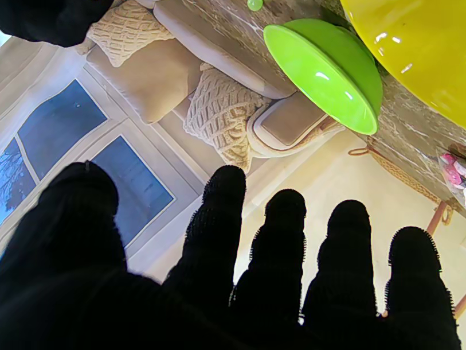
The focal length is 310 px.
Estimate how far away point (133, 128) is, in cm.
70.1
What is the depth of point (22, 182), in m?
0.727
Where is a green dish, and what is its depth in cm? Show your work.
Location: (337, 73)
Opposite edges: (285, 23), (379, 111)
Size in the image = sqrt((379 - 285)^2 + (111 - 23)^2) = 129 px
Physical size: about 11.0 cm
Depth = focal length * physical size / size in the image = 310 * 11.0 / 129 = 26.4 cm
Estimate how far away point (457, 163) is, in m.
0.310
